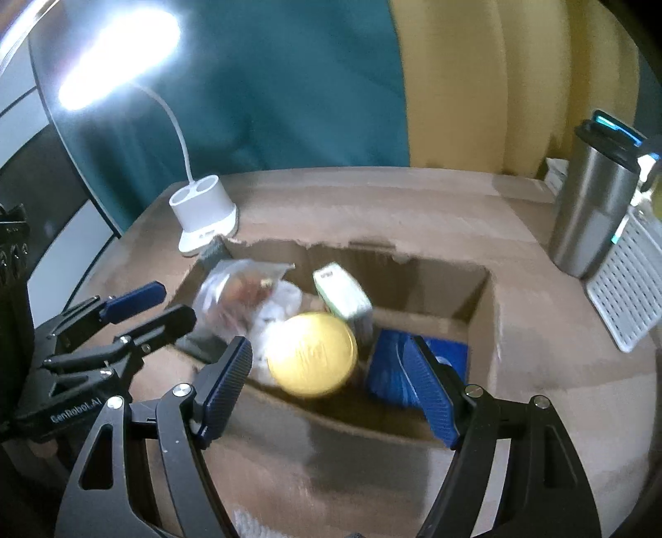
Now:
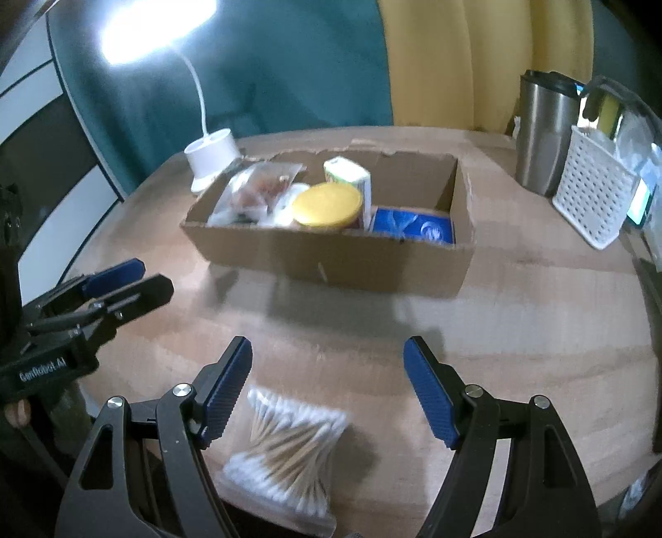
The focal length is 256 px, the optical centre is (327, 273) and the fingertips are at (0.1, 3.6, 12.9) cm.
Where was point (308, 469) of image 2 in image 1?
out of view
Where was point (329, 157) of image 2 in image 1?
[322, 263]
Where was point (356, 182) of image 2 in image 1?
[353, 318]
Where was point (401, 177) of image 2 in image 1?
[413, 285]
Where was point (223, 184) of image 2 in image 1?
[200, 277]
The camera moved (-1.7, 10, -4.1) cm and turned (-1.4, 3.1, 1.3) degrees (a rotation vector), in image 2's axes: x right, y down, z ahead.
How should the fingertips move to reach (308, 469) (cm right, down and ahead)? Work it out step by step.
Match in image 1: out of view, so can't triangulate
Depth: about 12.0 cm
Right of the camera: about -1.1 cm
Down from the camera: about 11.8 cm
Offset = (right, down, depth) - fingertips = (-1.1, 11.8, 12.0) - (0.1, 3.6, 12.9) = (-1.2, 8.2, -0.9) cm
Between the fingers? no
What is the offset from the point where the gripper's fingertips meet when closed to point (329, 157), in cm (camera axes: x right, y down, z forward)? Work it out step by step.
Match in image 1: (322, 263)
Lens distortion: too large to triangulate
Depth: about 24.7 cm
Right of the camera: about 0.3 cm
Down from the camera: about -12.0 cm
Offset = (right, down, depth) - fingertips = (0.3, -12.0, 24.7) - (0.1, 3.6, 12.9) = (0.2, -15.6, 11.8) cm
Between the fingers? no
